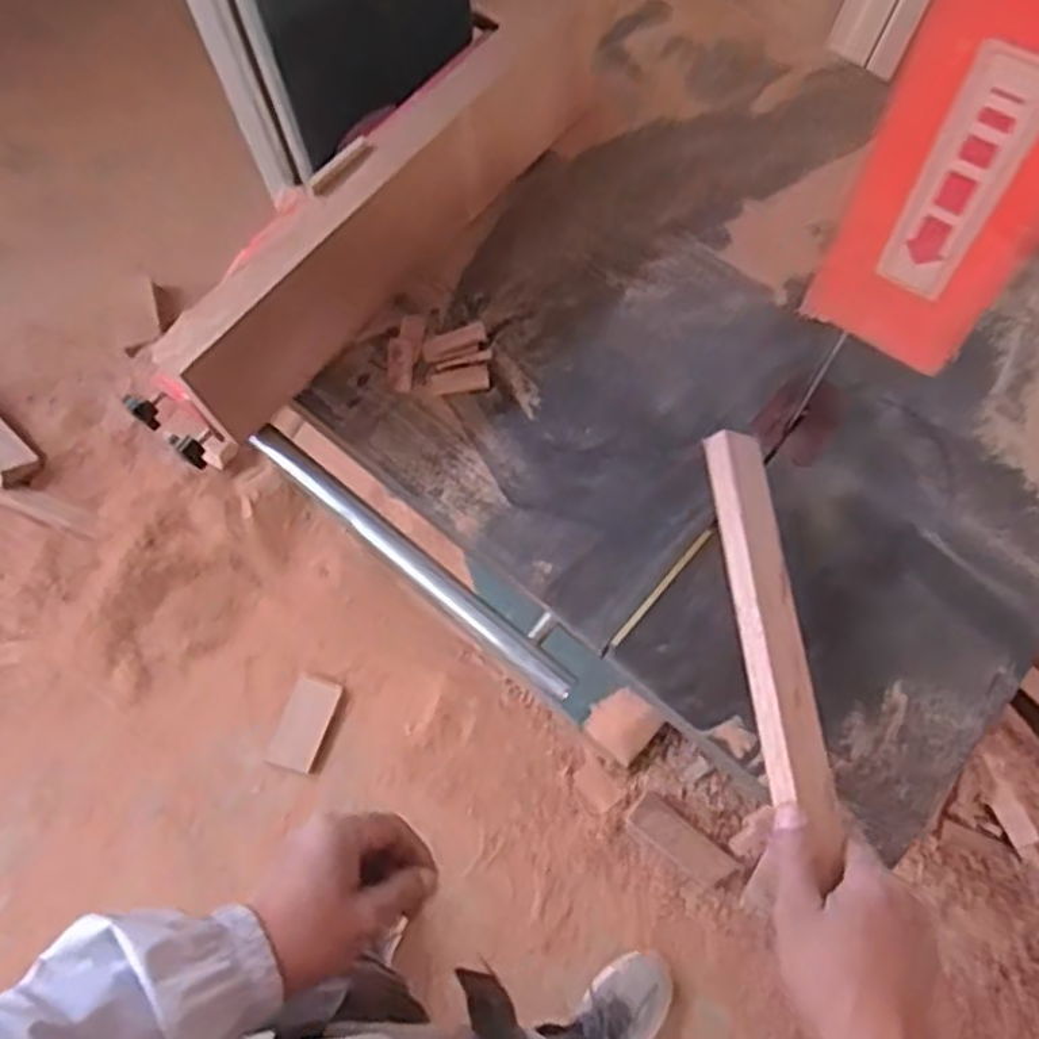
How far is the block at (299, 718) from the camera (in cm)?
140.8
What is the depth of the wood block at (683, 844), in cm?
129.9
